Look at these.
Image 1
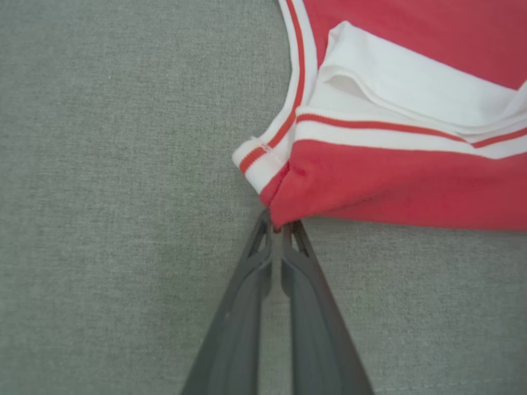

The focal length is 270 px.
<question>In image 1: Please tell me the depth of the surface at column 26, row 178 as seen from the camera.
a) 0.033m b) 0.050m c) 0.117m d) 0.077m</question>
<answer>c</answer>
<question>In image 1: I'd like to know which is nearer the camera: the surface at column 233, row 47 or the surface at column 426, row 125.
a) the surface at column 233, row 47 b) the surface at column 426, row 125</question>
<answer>b</answer>
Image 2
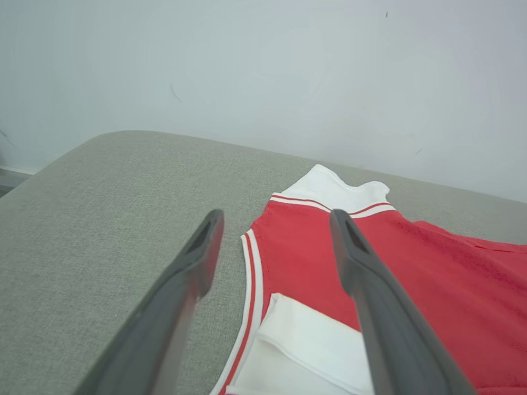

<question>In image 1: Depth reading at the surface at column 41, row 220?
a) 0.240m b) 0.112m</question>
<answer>b</answer>
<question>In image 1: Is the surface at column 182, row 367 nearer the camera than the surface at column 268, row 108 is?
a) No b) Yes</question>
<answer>b</answer>
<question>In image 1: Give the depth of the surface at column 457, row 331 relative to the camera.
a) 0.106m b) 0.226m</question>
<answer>a</answer>
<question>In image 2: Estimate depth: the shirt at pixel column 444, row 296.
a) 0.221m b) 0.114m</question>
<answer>a</answer>
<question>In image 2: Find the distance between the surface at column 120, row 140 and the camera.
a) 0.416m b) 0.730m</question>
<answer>a</answer>
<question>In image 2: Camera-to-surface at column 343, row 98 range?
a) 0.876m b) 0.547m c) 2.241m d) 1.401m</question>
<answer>b</answer>
